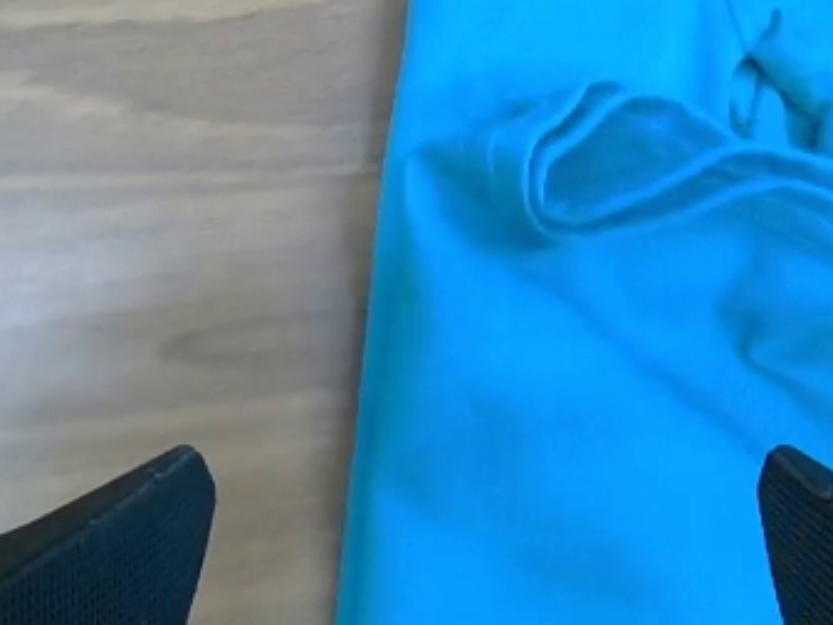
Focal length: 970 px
For alignment with the cloth @ [720, 206], would you move the gripper left or right?
Answer:
right
Along the approach direction, how far must the gripper still advance to reach the cloth @ [720, 206] in mm?
Answer:
110 mm
